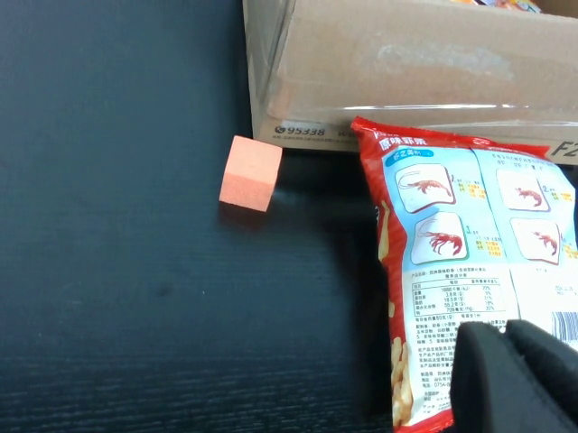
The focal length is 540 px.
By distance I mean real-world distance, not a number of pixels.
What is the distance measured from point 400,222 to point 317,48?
0.124m

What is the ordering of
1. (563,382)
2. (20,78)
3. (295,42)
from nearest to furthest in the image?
(563,382) → (295,42) → (20,78)

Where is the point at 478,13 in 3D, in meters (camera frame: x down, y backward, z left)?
(-0.130, -0.337, -0.118)

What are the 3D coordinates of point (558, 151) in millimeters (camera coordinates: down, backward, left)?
(-62, -465, -230)

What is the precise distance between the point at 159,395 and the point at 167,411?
0.011 metres

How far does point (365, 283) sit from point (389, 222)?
5.7 centimetres

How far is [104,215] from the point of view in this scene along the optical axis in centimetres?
38.3

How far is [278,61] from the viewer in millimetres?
359

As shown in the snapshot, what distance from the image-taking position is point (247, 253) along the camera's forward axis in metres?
0.390

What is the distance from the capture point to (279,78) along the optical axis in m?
0.370

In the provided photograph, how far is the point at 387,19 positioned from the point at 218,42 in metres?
0.212

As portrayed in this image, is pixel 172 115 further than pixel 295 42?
Yes

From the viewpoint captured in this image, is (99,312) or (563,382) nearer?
(563,382)

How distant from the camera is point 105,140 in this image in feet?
1.368

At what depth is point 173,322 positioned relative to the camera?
35.2 cm

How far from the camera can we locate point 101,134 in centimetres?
41.9

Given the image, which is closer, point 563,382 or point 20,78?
point 563,382

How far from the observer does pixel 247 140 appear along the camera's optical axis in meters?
0.399

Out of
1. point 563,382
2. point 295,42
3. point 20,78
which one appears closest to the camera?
point 563,382

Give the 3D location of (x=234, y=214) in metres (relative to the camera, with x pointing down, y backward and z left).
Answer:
(-0.007, -0.406, 0.038)

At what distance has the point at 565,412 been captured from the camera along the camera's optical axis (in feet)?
0.283

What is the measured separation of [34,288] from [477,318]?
0.886ft

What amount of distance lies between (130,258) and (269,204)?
0.365 feet
